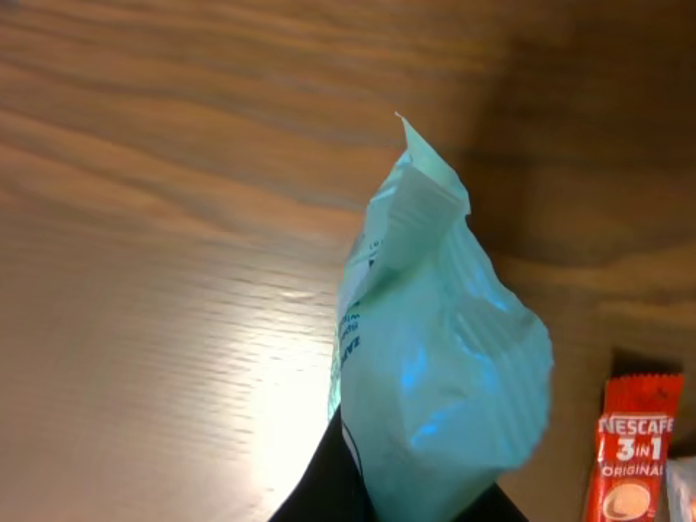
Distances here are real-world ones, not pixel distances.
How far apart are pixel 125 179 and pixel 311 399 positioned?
0.394 ft

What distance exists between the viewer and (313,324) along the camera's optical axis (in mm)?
197

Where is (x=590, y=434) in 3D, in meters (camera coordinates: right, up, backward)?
(0.099, -0.070, -0.183)

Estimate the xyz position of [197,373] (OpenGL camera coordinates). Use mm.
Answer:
(-65, -49, -211)

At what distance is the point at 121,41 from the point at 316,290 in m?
0.125

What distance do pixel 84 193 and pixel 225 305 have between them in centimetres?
7.5

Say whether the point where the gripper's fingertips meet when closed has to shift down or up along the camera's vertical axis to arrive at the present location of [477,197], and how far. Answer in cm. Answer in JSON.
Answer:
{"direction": "up", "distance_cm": 5.8}

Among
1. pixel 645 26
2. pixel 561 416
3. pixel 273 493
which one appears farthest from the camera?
pixel 273 493

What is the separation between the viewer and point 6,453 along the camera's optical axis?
0.239 m

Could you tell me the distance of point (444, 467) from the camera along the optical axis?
61 millimetres

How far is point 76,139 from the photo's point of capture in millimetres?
202

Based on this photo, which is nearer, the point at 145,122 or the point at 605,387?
the point at 605,387

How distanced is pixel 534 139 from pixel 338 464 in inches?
5.65

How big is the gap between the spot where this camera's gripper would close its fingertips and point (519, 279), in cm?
10.6

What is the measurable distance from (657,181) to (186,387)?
20.9 centimetres

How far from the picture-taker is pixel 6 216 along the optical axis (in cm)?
21.5

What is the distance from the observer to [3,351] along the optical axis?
0.748 feet

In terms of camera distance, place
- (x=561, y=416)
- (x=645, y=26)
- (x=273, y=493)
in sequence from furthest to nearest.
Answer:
(x=273, y=493), (x=561, y=416), (x=645, y=26)

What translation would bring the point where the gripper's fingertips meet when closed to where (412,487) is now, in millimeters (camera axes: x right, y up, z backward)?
(1, 6, 35)

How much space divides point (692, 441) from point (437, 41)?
0.185 metres

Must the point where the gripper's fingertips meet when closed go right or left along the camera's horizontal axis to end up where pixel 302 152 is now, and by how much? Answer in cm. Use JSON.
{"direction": "left", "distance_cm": 2.5}

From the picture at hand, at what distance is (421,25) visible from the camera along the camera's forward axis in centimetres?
16.8

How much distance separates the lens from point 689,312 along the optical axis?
0.168m

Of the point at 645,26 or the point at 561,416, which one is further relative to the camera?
the point at 561,416

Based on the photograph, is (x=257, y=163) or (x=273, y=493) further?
(x=273, y=493)

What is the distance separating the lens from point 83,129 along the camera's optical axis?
0.200 meters

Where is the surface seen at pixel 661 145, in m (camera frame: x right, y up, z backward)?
(0.113, 0.041, -0.159)
